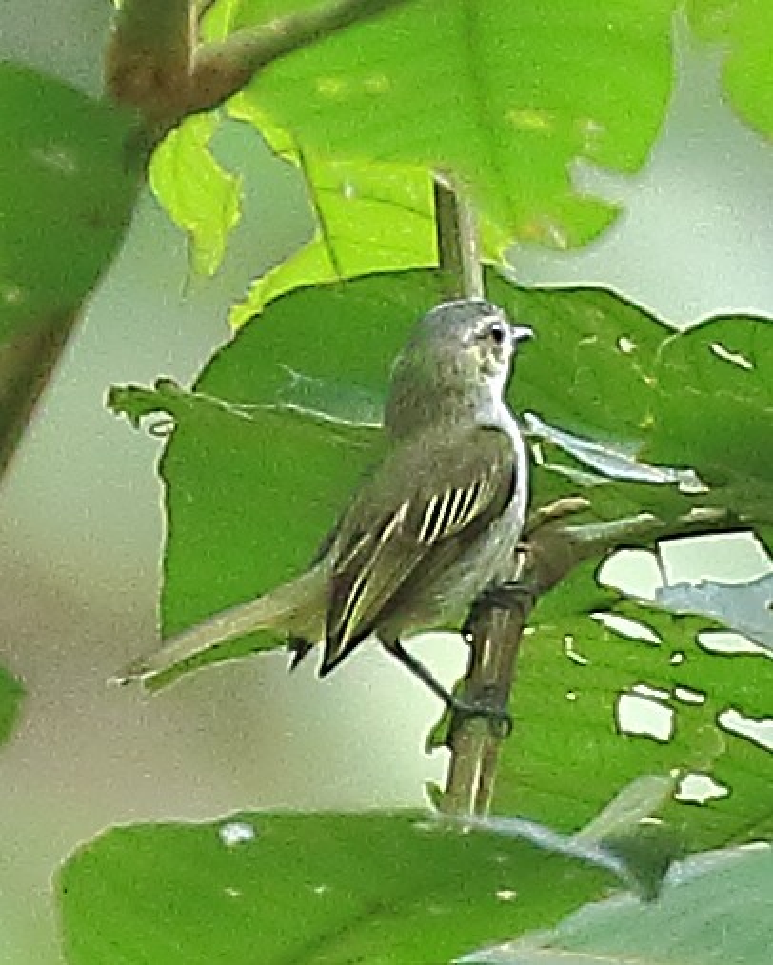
I need to know which is nearer the camera, the spot at <594, 672> or the spot at <410, 210>.
the spot at <594, 672>
Work out how far the bird at <408, 511> is from the camera's viewpoint.
around 0.565 metres
Find the distance between the bird at <408, 511> and the spot at <410, 210>.
around 0.073 metres
What depth does the camera see the spot at <520, 128> at?
around 0.585 metres
